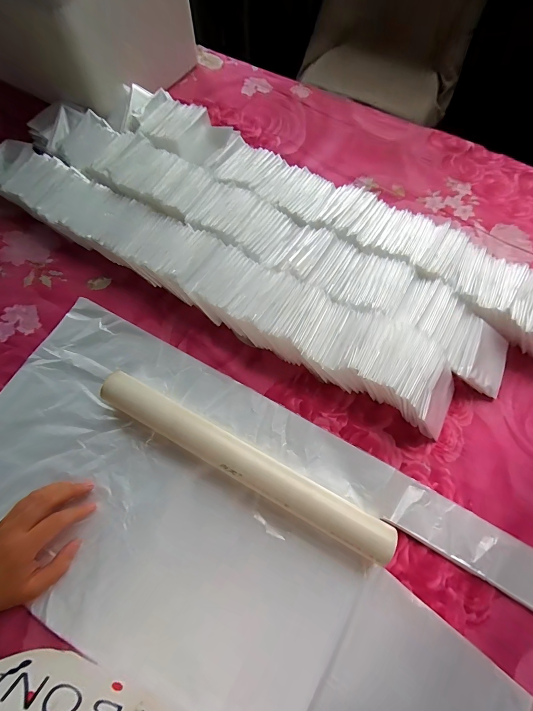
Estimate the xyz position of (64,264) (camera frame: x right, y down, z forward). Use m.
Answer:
(-0.293, -0.132, 0.455)

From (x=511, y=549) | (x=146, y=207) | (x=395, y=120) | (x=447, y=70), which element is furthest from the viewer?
(x=447, y=70)

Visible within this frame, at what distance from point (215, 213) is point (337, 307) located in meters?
0.222

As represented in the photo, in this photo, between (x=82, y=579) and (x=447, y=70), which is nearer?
(x=82, y=579)

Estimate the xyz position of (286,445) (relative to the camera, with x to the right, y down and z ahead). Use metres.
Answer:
(0.025, 0.109, 0.380)

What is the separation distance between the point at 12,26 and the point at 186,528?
0.726 meters

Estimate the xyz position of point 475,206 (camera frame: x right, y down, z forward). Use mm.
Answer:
(340, -243, 511)

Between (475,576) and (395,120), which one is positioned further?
(395,120)

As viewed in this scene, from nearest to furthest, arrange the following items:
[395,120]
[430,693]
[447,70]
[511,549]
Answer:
[430,693] → [511,549] → [395,120] → [447,70]

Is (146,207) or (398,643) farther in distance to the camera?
(146,207)

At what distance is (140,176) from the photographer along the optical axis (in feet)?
1.489

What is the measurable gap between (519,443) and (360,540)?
0.243 meters

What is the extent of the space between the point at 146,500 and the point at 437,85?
4.238ft

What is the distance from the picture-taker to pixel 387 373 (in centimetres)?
36.5

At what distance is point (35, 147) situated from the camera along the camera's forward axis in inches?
18.62

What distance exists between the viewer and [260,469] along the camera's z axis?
34.1 centimetres

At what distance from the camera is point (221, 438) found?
349 mm

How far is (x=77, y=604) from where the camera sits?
0.314 meters

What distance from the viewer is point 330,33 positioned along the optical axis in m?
0.994

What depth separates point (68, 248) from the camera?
46.3cm

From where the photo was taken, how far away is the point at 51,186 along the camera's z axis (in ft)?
1.486

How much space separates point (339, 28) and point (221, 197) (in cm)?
99.4

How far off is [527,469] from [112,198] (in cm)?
65.4
